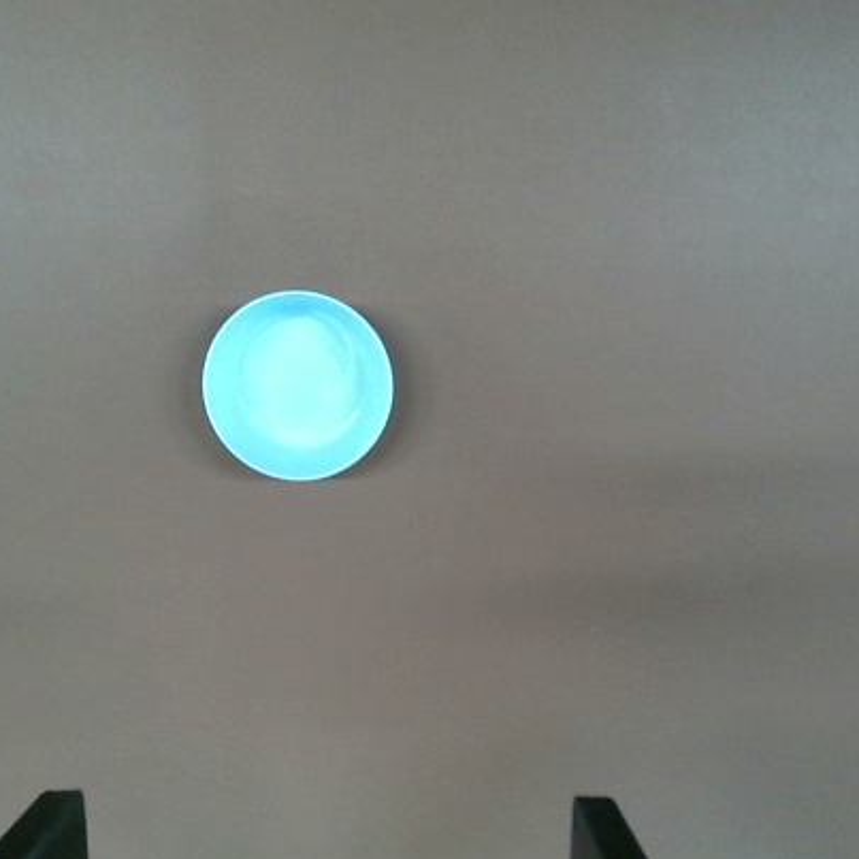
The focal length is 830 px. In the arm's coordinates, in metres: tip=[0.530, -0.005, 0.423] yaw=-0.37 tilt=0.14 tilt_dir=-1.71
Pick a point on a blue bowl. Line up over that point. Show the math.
Blue bowl: pixel (297, 384)
Going straight down, the gripper lands at: (348, 456)
Error right in the picture ≈ -0.034 m
Error up in the picture ≈ 0.044 m
Picture right, in the arm's axes = (cos(yaw), sin(yaw)) = (cos(-0.37), sin(-0.37)) = (0.932, -0.362)
Picture up, in the arm's axes = (-sin(yaw), cos(yaw)) = (0.362, 0.932)
Move = error right · picture right + error up · picture up = -0.034 · (0.932, -0.362) + 0.044 · (0.362, 0.932) = (-0.016, 0.053) m
New position = tip + move = (0.530, -0.005) + (-0.016, 0.053) = (0.514, 0.048) m
Length of the move = √((-0.016)² + 0.053²) = 0.055 m
Lined up before moving (within 0.02 m)? 0.055 ≥ 0.02, so no
